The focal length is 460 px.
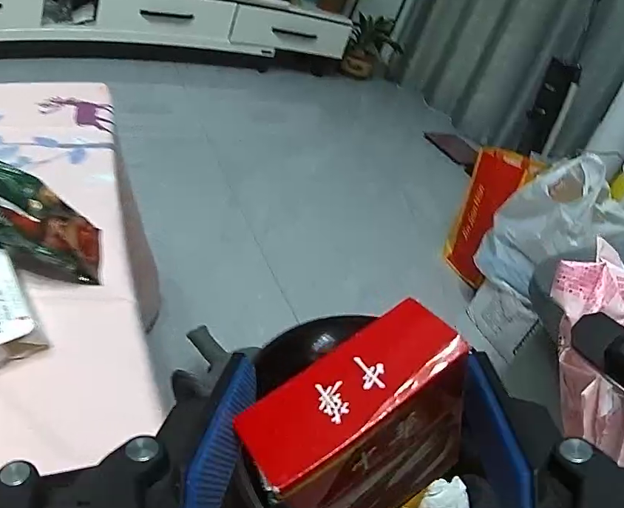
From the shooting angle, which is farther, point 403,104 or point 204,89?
point 403,104

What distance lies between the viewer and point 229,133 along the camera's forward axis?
147.4cm

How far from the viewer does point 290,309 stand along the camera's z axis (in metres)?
0.943

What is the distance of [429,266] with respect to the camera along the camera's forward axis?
3.981 ft

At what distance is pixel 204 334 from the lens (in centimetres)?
67.0

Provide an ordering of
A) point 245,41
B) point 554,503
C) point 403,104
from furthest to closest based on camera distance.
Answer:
point 403,104
point 245,41
point 554,503

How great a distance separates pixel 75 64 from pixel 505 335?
6.020 ft

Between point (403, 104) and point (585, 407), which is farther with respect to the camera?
point (403, 104)

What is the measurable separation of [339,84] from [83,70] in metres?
1.285

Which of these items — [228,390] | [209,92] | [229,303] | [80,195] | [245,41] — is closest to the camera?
[228,390]

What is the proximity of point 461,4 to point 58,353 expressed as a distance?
8.564 feet

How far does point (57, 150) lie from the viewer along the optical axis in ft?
1.336

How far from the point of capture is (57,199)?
28.2cm

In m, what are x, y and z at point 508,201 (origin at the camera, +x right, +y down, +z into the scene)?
(0.442, -0.119, 0.956)

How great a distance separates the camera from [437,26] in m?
2.353

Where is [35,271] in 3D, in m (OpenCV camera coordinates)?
(-0.204, 0.013, 0.289)

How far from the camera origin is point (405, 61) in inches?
101.51

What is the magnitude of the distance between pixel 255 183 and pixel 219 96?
2.036 feet

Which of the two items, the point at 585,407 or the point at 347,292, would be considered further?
the point at 347,292

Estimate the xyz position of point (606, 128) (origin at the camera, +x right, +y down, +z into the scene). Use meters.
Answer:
(1.070, -0.464, 1.366)

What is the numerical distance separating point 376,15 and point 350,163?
1.348 meters

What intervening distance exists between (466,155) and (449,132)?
0.303 metres

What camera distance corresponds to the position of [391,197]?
146.0 cm
